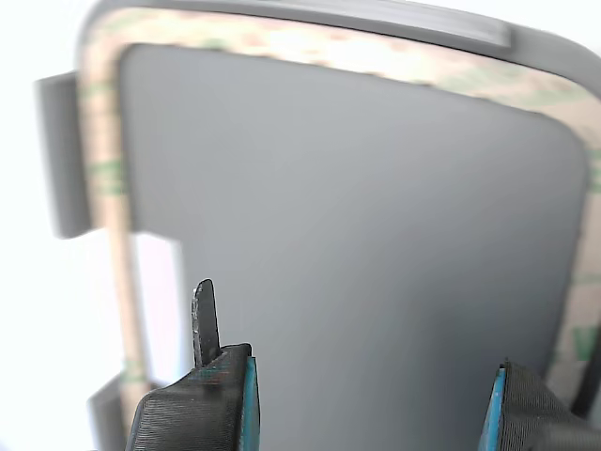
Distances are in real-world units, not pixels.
d(the spot at [494, 85], the spot at [244, 127]) = 7.4cm
d(the spot at [443, 406], the spot at [542, 258]) = 6.3cm
d(the spot at [300, 388], the spot at [125, 227]) = 8.4cm
larger camera distance the spot at [583, 78] or the spot at [125, 227] = the spot at [125, 227]
farther from lens, the spot at [300, 388] or the spot at [244, 127] = the spot at [300, 388]
